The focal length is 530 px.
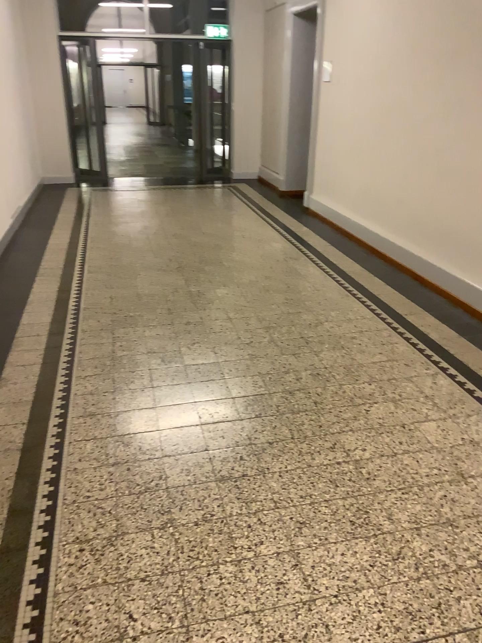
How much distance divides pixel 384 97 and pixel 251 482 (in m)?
3.87

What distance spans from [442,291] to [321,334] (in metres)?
1.22

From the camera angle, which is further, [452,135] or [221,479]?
[452,135]

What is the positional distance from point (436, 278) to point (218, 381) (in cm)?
214

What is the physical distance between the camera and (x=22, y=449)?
7.66ft

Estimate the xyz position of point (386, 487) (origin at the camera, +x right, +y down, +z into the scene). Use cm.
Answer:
(59, 70, 214)

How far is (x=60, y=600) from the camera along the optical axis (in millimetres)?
1672

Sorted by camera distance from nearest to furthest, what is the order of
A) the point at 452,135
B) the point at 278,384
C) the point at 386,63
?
1. the point at 278,384
2. the point at 452,135
3. the point at 386,63

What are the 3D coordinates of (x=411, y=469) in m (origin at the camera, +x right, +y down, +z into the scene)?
(0.72, 0.65, 2.24)

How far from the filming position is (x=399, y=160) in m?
4.55

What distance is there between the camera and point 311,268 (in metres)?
4.66

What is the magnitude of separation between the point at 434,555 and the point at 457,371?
1402mm

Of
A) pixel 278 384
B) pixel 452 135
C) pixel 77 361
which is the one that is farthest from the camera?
pixel 452 135

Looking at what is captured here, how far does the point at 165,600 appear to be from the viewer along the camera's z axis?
1.67m

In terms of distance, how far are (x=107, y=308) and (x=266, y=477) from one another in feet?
6.74

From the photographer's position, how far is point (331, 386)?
2867mm

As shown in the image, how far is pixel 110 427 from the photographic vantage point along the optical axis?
2.50 m

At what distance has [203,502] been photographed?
80.9 inches

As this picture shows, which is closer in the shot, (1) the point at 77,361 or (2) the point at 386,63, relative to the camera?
(1) the point at 77,361

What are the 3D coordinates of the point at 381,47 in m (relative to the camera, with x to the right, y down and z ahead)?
(1.26, -2.37, 4.73)

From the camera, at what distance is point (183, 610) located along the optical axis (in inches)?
64.5

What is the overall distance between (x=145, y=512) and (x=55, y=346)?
1583mm

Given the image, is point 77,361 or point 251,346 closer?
point 77,361
